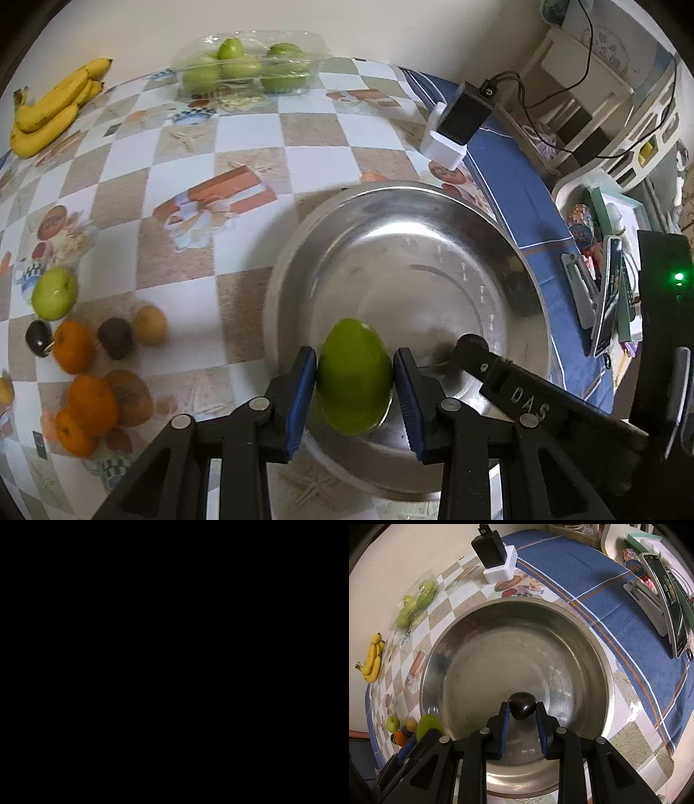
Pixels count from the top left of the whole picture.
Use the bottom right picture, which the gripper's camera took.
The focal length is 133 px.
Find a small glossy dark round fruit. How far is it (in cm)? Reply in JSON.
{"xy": [522, 706], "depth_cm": 11.4}
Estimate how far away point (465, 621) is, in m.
0.155
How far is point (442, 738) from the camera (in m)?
0.064
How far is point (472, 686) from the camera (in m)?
0.162
